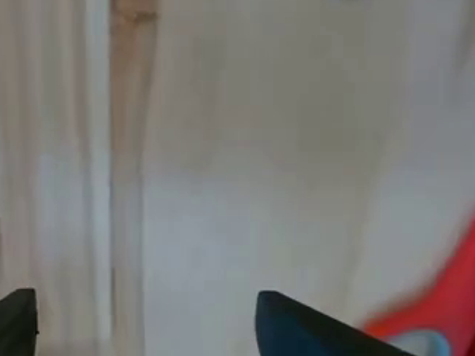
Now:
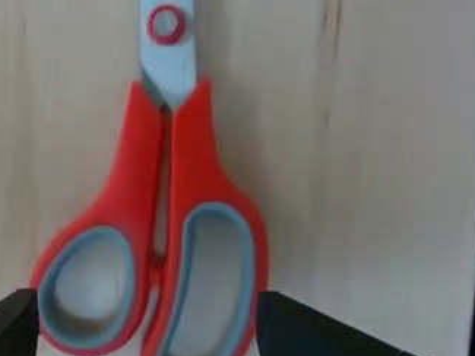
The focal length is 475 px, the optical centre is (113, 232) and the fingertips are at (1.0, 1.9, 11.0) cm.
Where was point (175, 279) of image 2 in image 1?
out of view
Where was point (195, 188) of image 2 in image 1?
out of view
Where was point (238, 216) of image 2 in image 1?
out of view
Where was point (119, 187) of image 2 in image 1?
[452, 299]
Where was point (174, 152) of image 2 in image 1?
out of view
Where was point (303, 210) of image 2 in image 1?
out of view
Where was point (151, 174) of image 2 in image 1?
out of view
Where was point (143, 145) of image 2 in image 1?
out of view
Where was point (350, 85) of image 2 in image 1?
out of view
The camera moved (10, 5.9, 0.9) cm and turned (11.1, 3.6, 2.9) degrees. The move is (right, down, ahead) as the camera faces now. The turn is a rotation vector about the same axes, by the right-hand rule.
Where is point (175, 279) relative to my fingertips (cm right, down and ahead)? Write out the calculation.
Match in image 1: out of view, so can't triangulate
Depth by eye ≈ 14.4 cm
Right of the camera = (x - centre x) × depth / focal length = (175 - 113) × 14.4 / 475 = 1.9 cm
Down from the camera = (y - centre y) × depth / focal length = (279 - 232) × 14.4 / 475 = 1.4 cm
From the fingertips = (right, down, depth) - fingertips = (1.9, 1.4, 14.4) - (1.0, 1.9, 11.0) = (0.9, -0.5, 3.4) cm
Between the fingers? no
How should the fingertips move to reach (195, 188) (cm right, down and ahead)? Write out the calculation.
Match in image 1: out of view, so can't triangulate
Depth by eye ≈ 13.8 cm
Right of the camera = (x - centre x) × depth / focal length = (195 - 113) × 13.8 / 475 = 2.4 cm
Down from the camera = (y - centre y) × depth / focal length = (188 - 232) × 13.8 / 475 = -1.3 cm
From the fingertips = (right, down, depth) - fingertips = (2.4, -1.3, 13.8) - (1.0, 1.9, 11.0) = (1.4, -3.2, 2.8) cm
Between the fingers? no
